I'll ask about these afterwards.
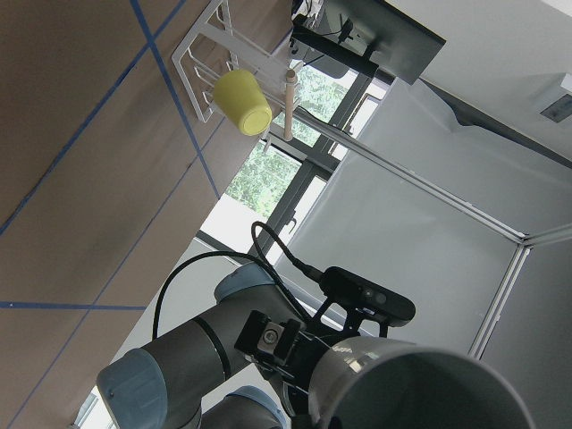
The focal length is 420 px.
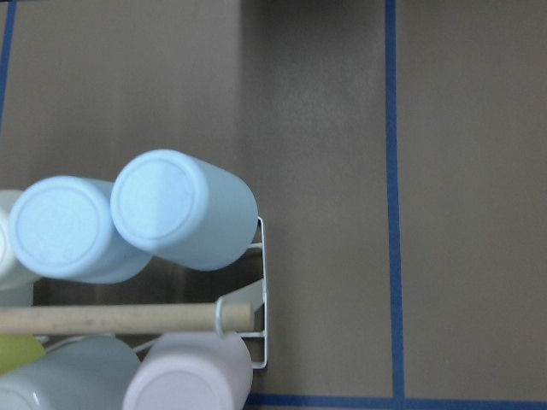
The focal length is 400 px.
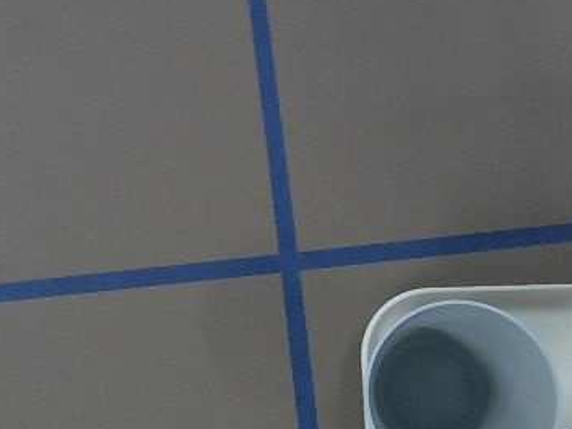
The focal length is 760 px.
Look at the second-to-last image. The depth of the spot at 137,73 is 40cm.
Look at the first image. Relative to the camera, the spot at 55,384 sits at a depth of 90cm.
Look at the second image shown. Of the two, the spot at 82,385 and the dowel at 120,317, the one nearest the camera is the dowel at 120,317.
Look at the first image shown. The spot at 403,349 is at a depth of 18cm.
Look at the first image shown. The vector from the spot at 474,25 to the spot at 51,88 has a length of 241cm.
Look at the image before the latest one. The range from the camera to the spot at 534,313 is 34cm.
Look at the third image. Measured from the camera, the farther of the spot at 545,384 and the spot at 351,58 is the spot at 351,58.
